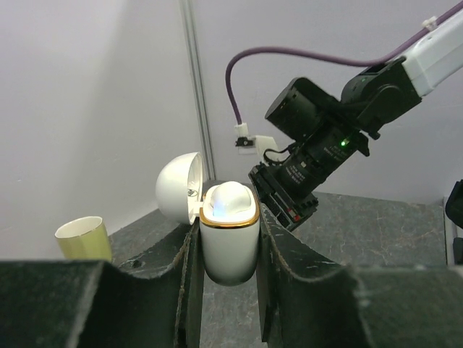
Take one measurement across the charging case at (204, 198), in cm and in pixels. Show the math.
Physical size ≈ 5.4 cm
Edge pixels: (175, 158), (255, 267)
Size in the image = √((255 − 175)² + (267 − 158)²) = 135 px
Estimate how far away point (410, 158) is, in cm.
70.5
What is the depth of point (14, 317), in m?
0.03
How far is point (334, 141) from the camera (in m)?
0.35
